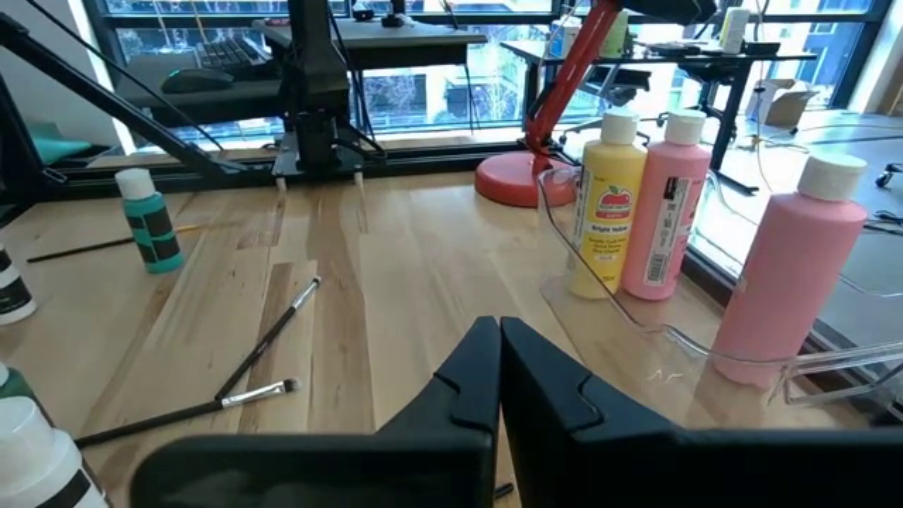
For the TCP to aim directly at the white cap at pixel <833, 171>, the required in-plane correction is 19.7 centimetres right and 1.1 centimetres up.
The lateral shift required before the jaws line up with the yellow bottle at pixel <613, 157> is 10.6 centimetres right.
Only counting the approach direction, the yellow bottle at pixel <613, 157> is forward of the fingertip plane by 26.0 centimetres.
Measured against the claw, the pink bottle at pixel <810, 227> lies right.
